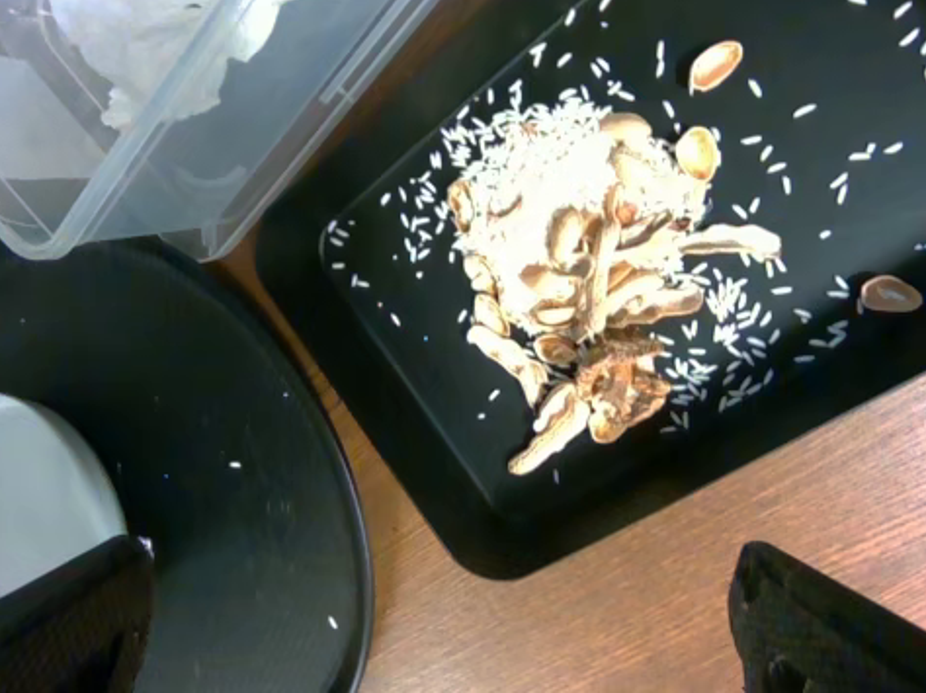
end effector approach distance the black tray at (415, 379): 0.19m
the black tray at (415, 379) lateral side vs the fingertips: Left
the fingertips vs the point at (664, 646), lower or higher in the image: Higher
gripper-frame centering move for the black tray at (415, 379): 0.01m left, 0.07m down
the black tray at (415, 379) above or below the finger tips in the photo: Above
